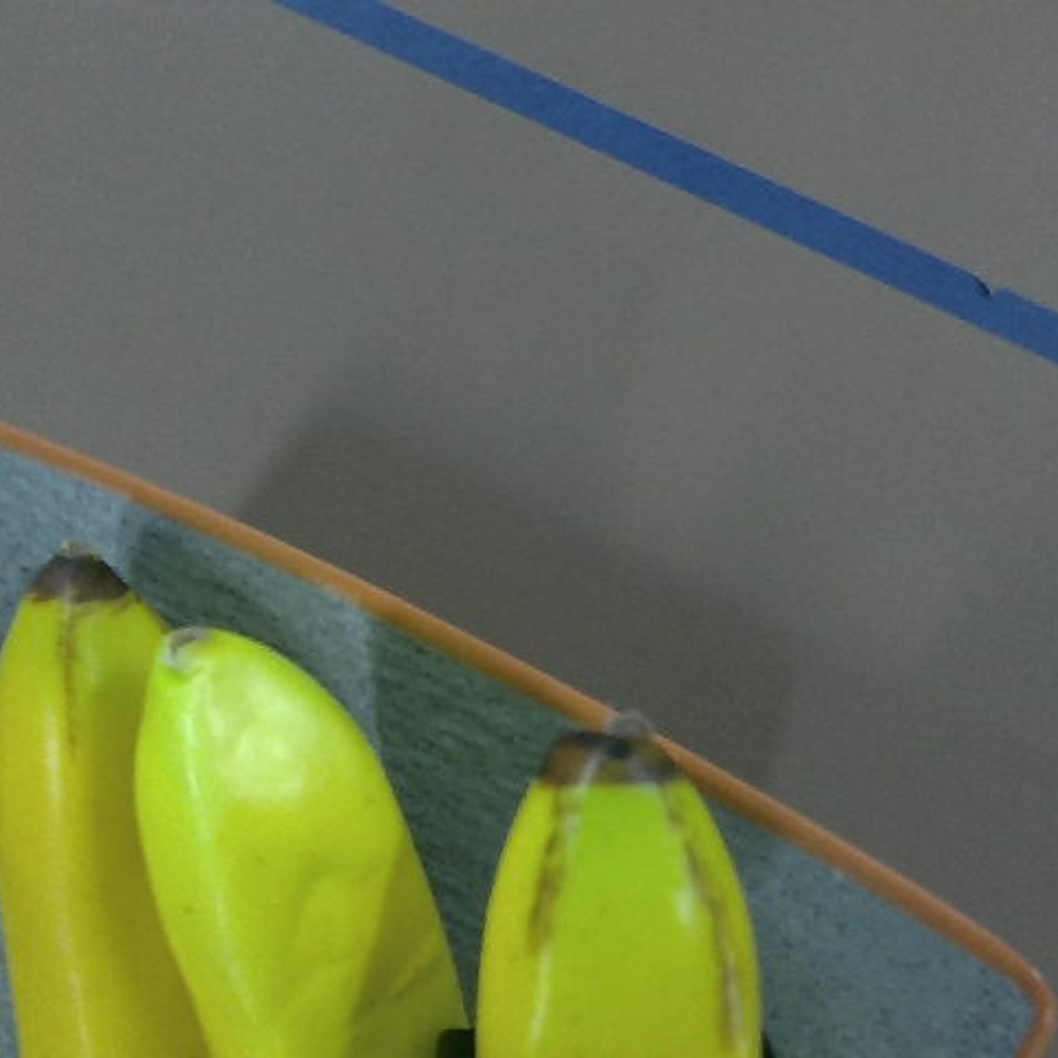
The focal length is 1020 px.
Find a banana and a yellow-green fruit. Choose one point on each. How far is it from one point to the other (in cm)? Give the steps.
Banana: pixel (298, 913), depth: about 12.5 cm
Yellow-green fruit: pixel (616, 935), depth: about 11.9 cm
Offset across the image: about 3.8 cm
Depth offset = 12.5 - 11.9 = 0.6 cm
Distance = sqrt(offset across the image^2 + depth offset^2) = sqrt(3.8^2 + 0.6^2) = 3.8 cm
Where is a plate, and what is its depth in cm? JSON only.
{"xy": [876, 968], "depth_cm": 16.1}
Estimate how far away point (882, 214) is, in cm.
22.4
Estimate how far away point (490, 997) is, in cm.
12.1
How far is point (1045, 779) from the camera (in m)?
0.22
